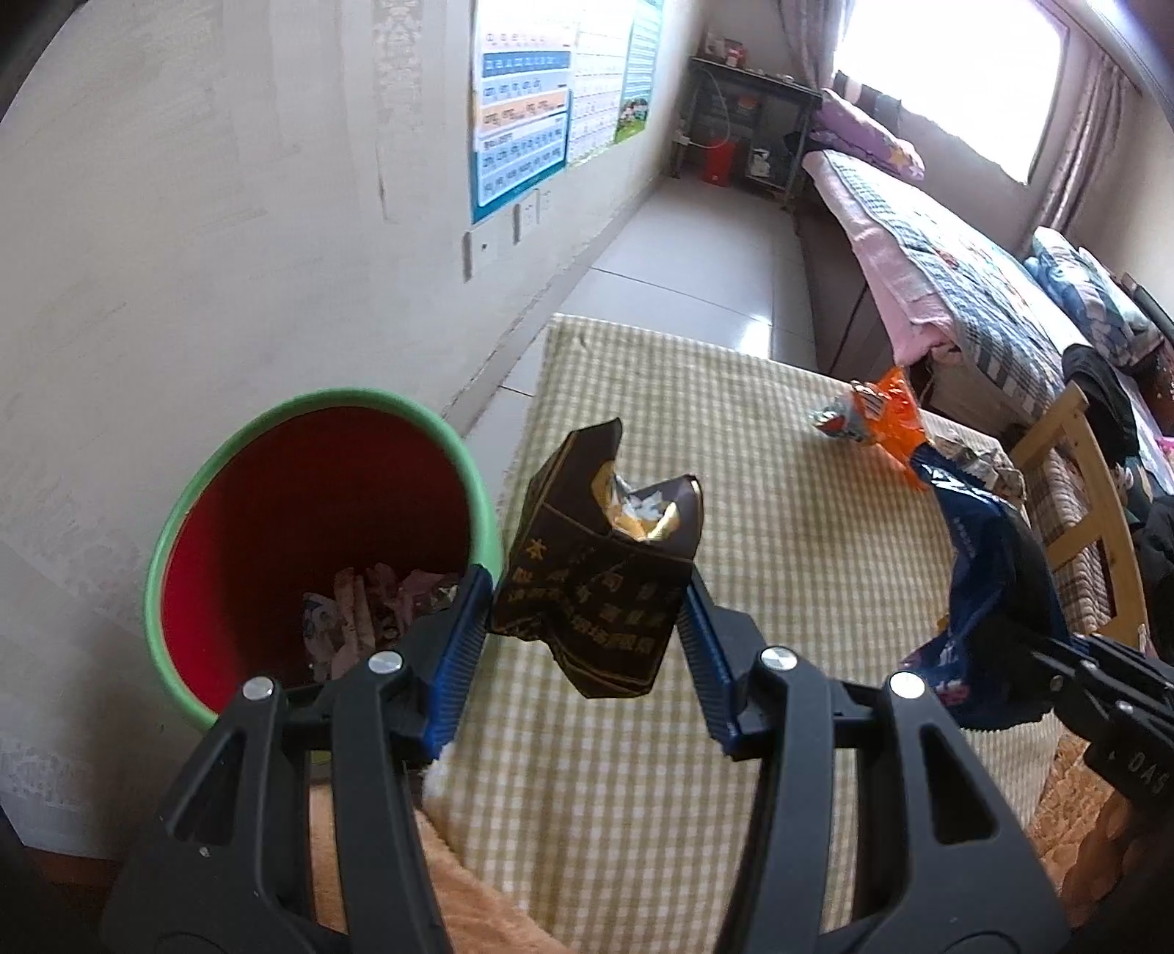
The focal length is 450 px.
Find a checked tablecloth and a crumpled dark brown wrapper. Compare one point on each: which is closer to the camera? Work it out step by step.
Checked tablecloth: at (661, 770), depth ≈ 19.1 cm
Crumpled dark brown wrapper: at (600, 579), depth ≈ 9.5 cm
Compare the depths: 9.5 < 19.1
Closer to the camera: crumpled dark brown wrapper
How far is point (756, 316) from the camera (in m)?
1.267
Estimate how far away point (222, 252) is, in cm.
25.7
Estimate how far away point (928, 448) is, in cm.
13.8
